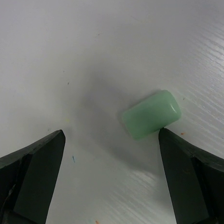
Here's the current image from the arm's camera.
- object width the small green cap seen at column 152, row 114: 26 mm
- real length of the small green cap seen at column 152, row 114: 44 mm
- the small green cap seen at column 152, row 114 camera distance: 145 mm
